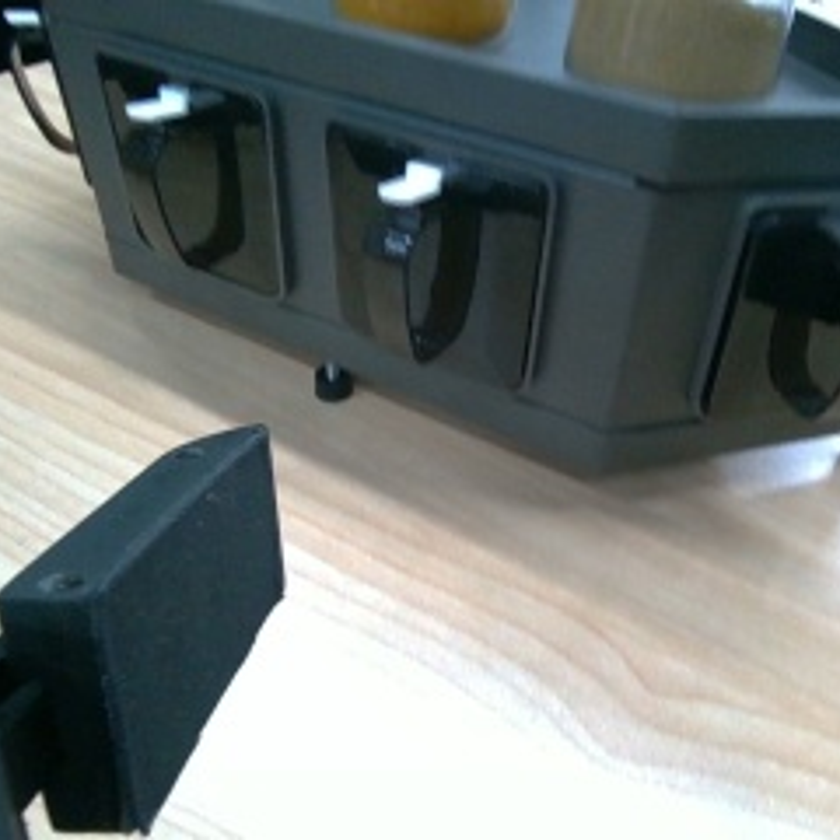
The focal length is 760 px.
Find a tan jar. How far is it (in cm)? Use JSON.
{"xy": [677, 47], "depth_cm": 20.8}
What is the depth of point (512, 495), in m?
0.297
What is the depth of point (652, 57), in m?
0.211
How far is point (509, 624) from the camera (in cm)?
25.4
